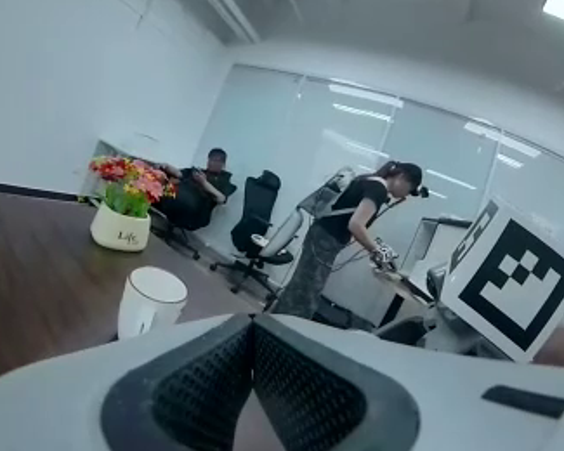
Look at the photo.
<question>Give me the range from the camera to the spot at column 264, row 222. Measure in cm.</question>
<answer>234 cm.</answer>
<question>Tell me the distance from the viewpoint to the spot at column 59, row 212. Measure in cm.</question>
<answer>47 cm.</answer>
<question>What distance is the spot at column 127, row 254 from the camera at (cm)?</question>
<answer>49 cm.</answer>
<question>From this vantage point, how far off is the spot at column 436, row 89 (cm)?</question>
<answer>224 cm.</answer>
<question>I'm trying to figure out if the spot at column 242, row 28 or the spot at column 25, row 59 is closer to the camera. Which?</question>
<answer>The spot at column 25, row 59.</answer>
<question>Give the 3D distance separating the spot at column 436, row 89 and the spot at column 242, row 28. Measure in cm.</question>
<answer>236 cm.</answer>
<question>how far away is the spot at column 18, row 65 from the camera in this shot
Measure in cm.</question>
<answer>120 cm.</answer>
